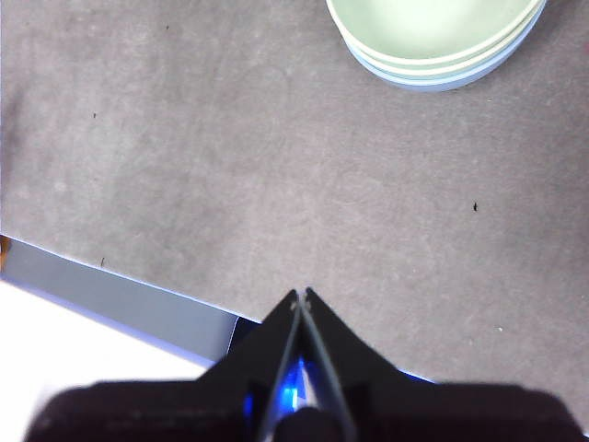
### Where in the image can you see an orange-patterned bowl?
not in this picture

### Is a mint bowl in the frame? Return a boolean.
true

